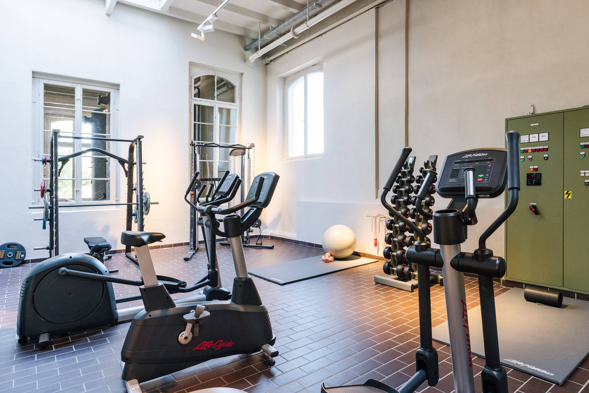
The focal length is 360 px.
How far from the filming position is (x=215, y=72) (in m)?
8.18

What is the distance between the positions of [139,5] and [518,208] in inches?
283

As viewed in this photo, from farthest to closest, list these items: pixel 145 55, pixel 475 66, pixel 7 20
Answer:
pixel 145 55 > pixel 7 20 > pixel 475 66

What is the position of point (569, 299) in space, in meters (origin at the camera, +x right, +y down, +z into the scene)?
(2.96, 1.11, 3.83)

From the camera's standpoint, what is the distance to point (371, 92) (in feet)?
20.4

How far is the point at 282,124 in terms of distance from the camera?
862 centimetres

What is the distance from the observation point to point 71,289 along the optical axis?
2.91 metres

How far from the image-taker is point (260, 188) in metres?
2.57

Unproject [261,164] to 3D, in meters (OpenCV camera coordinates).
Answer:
(-0.81, -0.81, 8.89)

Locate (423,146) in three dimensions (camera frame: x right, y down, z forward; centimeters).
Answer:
(200, -78, 551)

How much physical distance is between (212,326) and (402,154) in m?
1.63

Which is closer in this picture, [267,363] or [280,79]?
[267,363]

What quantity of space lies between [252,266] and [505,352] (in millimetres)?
3798

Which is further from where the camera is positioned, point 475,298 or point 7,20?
point 7,20

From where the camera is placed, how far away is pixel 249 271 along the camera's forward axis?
17.4 ft

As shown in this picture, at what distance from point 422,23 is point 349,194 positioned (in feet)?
9.99

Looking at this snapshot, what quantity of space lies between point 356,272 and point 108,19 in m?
6.38

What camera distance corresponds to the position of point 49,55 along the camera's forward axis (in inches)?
240

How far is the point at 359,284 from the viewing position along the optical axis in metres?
4.61

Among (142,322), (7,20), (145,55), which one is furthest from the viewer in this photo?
(145,55)

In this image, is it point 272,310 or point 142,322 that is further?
point 272,310

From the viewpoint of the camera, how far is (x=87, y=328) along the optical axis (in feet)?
10.1

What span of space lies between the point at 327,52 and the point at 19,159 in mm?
5830
